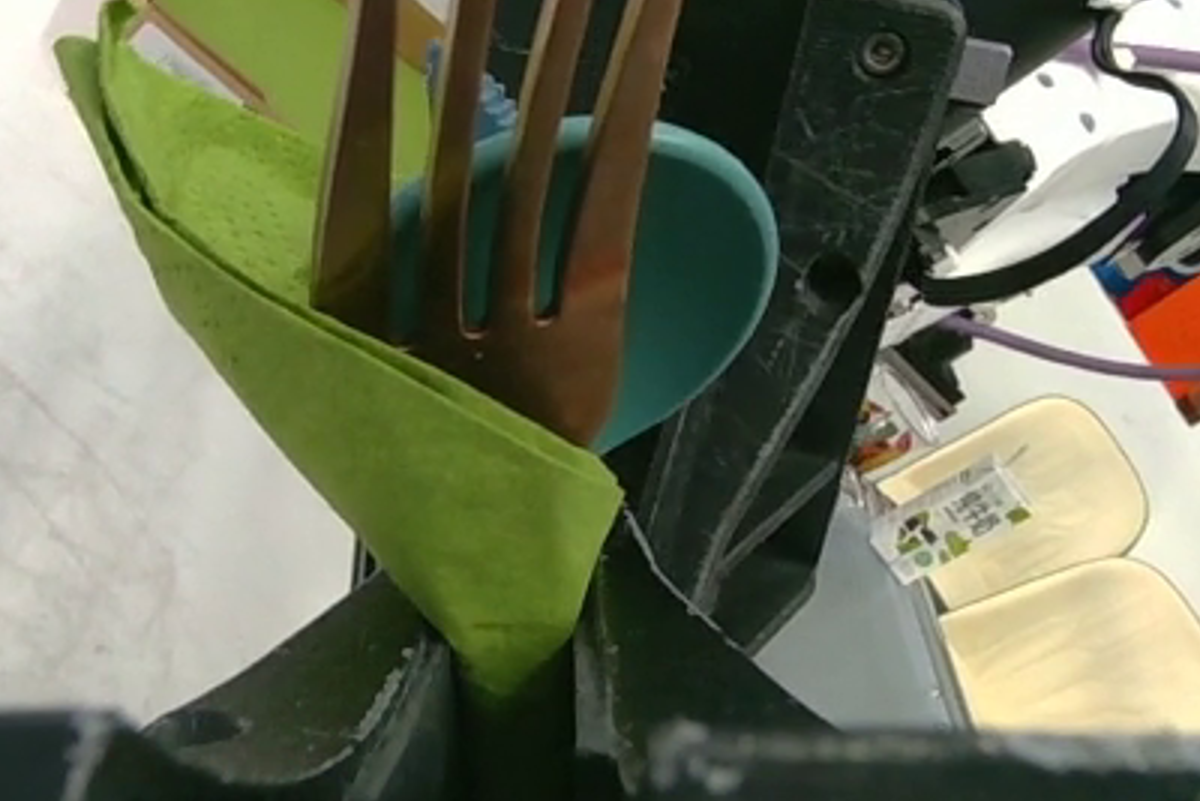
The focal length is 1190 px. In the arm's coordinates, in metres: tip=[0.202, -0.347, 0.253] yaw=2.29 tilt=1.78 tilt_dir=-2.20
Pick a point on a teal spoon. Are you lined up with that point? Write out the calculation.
Teal spoon: at (667, 277)
Spot straight below the gripper: (542, 500)
Error right in the picture ≈ -0.014 m (as if seen from straight overhead; perspective puts the point's pixel right of the landing spot)
Error up in the picture ≈ -0.002 m
Picture right, in the arm's axes = (cos(yaw), sin(yaw)) = (cos(2.29), sin(2.29)) = (-0.659, 0.752)
Picture up, in the arm's axes = (-sin(yaw), cos(yaw)) = (-0.752, -0.659)
Move = error right × picture right + error up × picture up = -0.014 × (-0.659, 0.752) + (-0.002) × (-0.752, -0.659) = (0.011, -0.009) m
Goal = tip + move = (0.202, -0.347) + (0.011, -0.009) = (0.213, -0.356) m
Length of the move = √(0.011² + (-0.009)²) = 0.014 m
Lined up (within 0.02 m)? 0.014 < 0.02, so yes
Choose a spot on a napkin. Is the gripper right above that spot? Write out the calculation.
Napkin: at (334, 364)
Spot straight below the gripper: (542, 500)
Error right in the picture ≈ -0.040 m
Error up in the picture ≈ -0.032 m (as if seen from straight overhead; perspective puts the point's pixel above the landing spot)
Picture right, in the arm's axes = (cos(yaw), sin(yaw)) = (cos(2.29), sin(2.29)) = (-0.659, 0.752)
Picture up, in the arm's axes = (-sin(yaw), cos(yaw)) = (-0.752, -0.659)
Move = error right × picture right + error up × picture up = -0.040 × (-0.659, 0.752) + (-0.032) × (-0.752, -0.659) = (0.050, -0.009) m
Goal = tip + move = (0.202, -0.347) + (0.050, -0.009) = (0.252, -0.356) m
Length of the move = √(0.050² + (-0.009)²) = 0.051 m
Lined up (within 0.02 m)? 0.051 ≥ 0.02, so no
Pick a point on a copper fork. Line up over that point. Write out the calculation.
Copper fork: at (532, 349)
Spot straight below the gripper: (542, 500)
Error right in the picture ≈ -0.026 m
Error up in the picture ≈ -0.022 m (as if seen from straight overhead; perspective puts the point's pixel above the landing spot)
Picture right, in the arm's axes = (cos(yaw), sin(yaw)) = (cos(2.29), sin(2.29)) = (-0.659, 0.752)
Picture up, in the arm's axes = (-sin(yaw), cos(yaw)) = (-0.752, -0.659)
Move = error right × picture right + error up × picture up = -0.026 × (-0.659, 0.752) + (-0.022) × (-0.752, -0.659) = (0.034, -0.005) m
Goal = tip + move = (0.202, -0.347) + (0.034, -0.005) = (0.236, -0.352) m
Length of the move = √(0.034² + (-0.005)²) = 0.034 m
Lined up already (within 0.02 m)? 0.034 ≥ 0.02, so no
